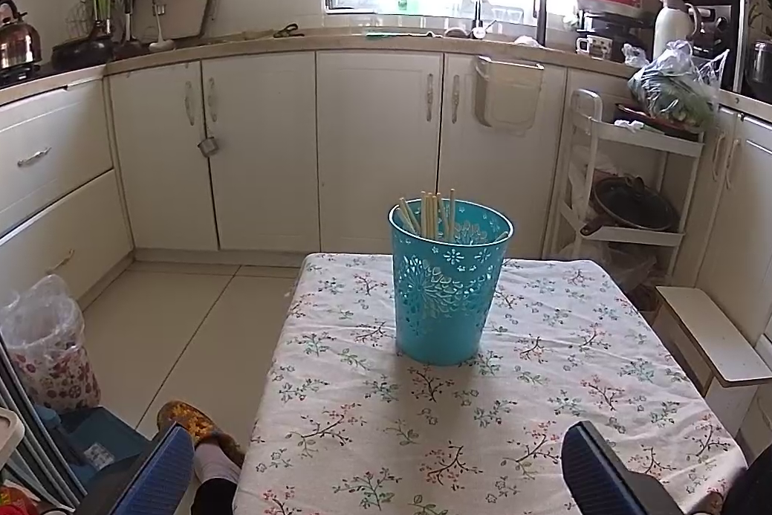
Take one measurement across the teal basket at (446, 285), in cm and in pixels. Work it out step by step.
Physical size ≈ 11.1 cm
Opposite edges: (394, 286), (497, 280)
Size in the image = √((497 − 394)² + (286 − 280)²) = 103 px
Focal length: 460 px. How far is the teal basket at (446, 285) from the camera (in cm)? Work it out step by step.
Depth = focal length × physical size / size in the image = 460 × 11.1 / 103 = 49.6 cm
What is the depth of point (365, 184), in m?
1.41
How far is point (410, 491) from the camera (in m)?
0.37
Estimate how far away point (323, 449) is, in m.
0.41
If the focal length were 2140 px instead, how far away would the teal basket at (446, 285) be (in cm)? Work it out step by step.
Depth = focal length × physical size / size in the image = 2140 × 11.1 / 103 = 230.6 cm
